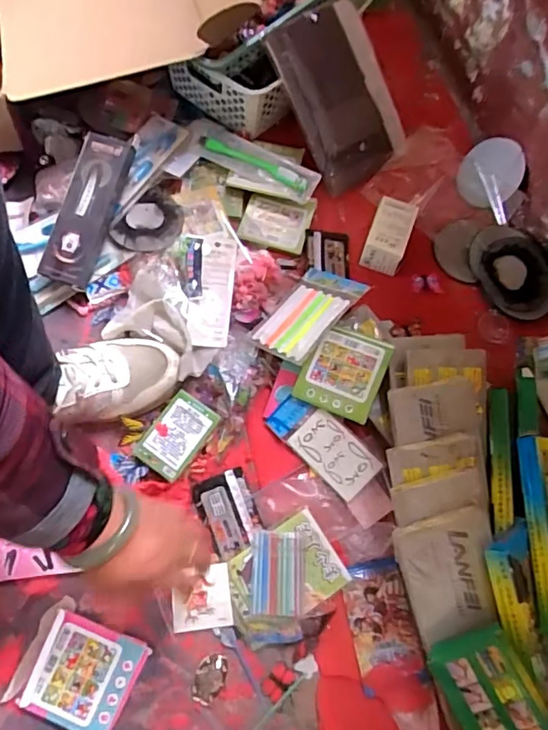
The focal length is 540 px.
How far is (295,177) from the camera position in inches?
28.51

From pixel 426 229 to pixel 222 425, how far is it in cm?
38.7

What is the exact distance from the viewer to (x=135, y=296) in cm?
65.5

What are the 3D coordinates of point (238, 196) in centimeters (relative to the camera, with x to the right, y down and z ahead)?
(-4.9, -23.1, 74.0)

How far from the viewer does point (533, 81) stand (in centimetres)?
65.6

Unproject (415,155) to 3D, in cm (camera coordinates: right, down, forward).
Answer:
(20.5, -30.3, 77.9)

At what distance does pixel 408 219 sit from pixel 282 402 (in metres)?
0.29

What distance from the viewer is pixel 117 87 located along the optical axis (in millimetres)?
768

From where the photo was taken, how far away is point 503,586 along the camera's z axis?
0.50m

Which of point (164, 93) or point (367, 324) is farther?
point (164, 93)

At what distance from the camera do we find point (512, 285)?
690 mm

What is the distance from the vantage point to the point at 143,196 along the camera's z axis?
0.70 meters

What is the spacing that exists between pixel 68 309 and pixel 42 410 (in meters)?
0.35

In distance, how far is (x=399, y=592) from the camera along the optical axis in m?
0.58

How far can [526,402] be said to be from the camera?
0.60 m

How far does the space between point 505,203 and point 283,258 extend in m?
0.32

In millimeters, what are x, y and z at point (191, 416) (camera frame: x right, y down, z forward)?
(-94, 59, 610)

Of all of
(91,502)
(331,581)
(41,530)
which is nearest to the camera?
(41,530)

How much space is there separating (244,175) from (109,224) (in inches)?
7.56

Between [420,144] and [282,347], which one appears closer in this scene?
[282,347]

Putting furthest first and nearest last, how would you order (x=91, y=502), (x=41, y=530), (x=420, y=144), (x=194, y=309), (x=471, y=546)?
(x=420, y=144) → (x=194, y=309) → (x=471, y=546) → (x=91, y=502) → (x=41, y=530)

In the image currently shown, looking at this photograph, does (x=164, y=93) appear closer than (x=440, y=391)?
No

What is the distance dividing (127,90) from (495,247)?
57.4 centimetres
